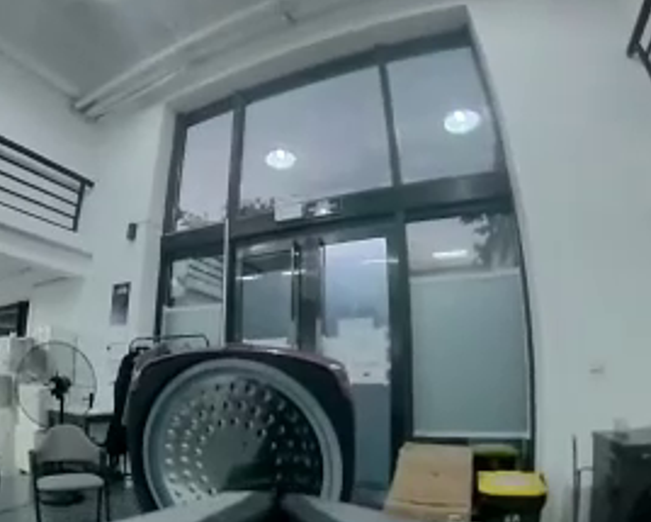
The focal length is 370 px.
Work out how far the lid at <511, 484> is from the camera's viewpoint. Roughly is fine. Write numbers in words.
One hundred eighty centimetres
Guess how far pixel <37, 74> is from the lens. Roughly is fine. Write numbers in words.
Three hundred fifty-six centimetres
